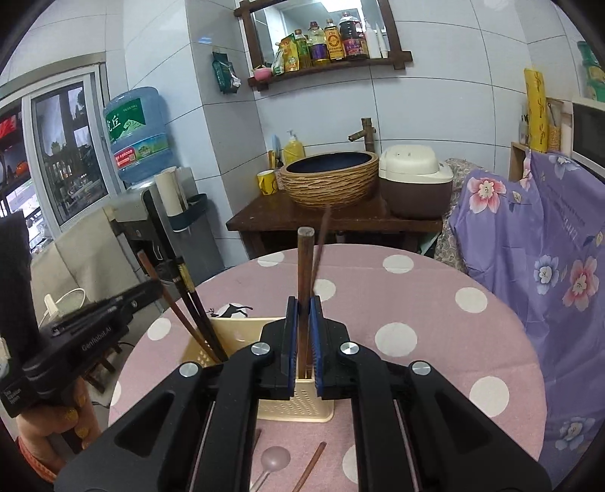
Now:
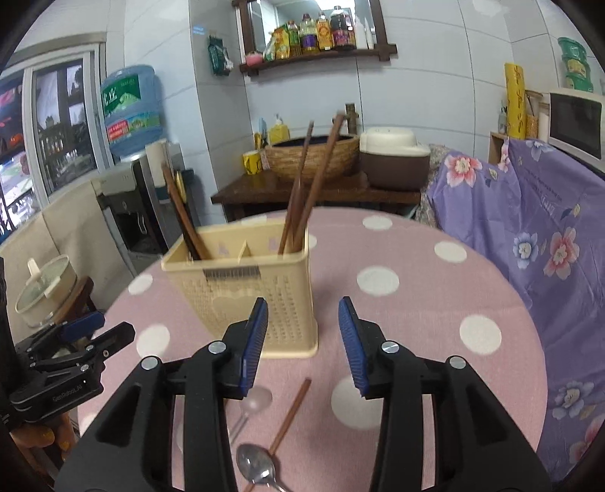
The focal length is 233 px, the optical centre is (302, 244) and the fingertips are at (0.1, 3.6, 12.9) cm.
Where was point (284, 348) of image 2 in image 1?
[302, 414]
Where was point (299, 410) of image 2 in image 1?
[314, 468]
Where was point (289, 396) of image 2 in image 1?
[305, 457]
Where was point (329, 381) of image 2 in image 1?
[341, 445]
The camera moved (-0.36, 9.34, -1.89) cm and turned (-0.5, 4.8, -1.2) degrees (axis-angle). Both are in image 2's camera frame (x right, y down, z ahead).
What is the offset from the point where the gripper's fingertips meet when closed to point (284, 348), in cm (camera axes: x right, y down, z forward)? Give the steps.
Match in image 1: (302, 414)
Lens distortion: too large to triangulate
Estimated depth ~ 25.9 cm
Right of the camera ~ -2.2 cm
Down from the camera ~ 12.5 cm
Offset = (right, down, depth) - fingertips = (-2.2, 12.5, 25.9) - (0.1, 3.6, 12.9) = (-2.3, 8.9, 13.0) cm
Between the fingers? no
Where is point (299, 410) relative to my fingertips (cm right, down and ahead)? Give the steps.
Match in image 1: (314, 468)
Lens distortion: too large to triangulate
Estimated depth ~ 20.3 cm
Right of the camera ~ -0.4 cm
Down from the camera ~ 17.7 cm
Offset = (right, down, depth) - fingertips = (-0.4, 17.7, 20.3) - (0.1, 3.6, 12.9) = (-0.5, 14.1, 7.4) cm
Between the fingers? no
